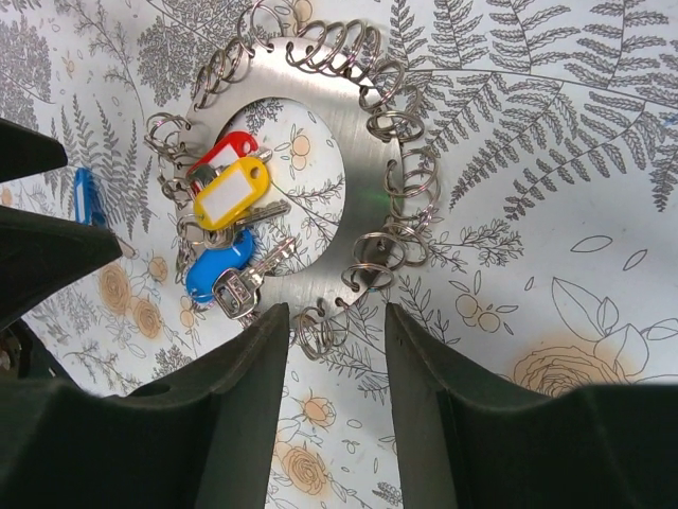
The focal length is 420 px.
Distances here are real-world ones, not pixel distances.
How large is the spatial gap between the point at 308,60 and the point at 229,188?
73 millimetres

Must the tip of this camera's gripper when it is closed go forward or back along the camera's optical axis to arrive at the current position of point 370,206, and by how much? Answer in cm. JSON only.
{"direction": "forward", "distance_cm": 3.0}

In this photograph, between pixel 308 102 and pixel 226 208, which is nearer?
pixel 308 102

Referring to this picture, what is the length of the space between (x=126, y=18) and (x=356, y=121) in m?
0.18

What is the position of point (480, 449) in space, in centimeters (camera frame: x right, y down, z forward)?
(1.7, 2.3, 5.1)

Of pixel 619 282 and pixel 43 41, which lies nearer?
pixel 619 282

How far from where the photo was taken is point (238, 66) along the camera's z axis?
0.21m

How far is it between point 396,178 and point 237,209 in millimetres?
86

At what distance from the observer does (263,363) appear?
98 millimetres

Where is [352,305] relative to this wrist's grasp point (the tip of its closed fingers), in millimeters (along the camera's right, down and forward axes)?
(7, 3, 46)

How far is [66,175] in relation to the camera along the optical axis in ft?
1.03

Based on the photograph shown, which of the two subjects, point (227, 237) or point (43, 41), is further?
point (43, 41)

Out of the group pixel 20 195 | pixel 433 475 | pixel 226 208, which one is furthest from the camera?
pixel 20 195

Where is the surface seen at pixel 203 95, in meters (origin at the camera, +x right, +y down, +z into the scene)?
(-0.071, -0.085, 0.216)

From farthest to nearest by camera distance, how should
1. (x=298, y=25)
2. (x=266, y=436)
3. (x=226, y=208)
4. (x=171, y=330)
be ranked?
(x=171, y=330), (x=226, y=208), (x=298, y=25), (x=266, y=436)

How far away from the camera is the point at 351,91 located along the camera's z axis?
17.8 cm

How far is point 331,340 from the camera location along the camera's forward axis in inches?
8.04

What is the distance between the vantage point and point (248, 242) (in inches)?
8.52

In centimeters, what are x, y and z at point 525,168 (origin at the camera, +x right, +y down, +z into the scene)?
(6.7, -3.3, 14.9)

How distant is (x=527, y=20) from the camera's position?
14.2 centimetres

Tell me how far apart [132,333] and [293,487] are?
0.16m

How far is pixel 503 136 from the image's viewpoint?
151 mm

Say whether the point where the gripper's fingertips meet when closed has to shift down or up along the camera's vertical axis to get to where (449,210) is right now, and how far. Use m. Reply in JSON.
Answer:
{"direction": "up", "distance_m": 0.038}

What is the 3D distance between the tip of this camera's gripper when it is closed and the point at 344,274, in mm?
45

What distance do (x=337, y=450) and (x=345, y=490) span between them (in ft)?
0.07

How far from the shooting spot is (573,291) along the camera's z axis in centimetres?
14.6

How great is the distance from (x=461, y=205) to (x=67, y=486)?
0.15 meters
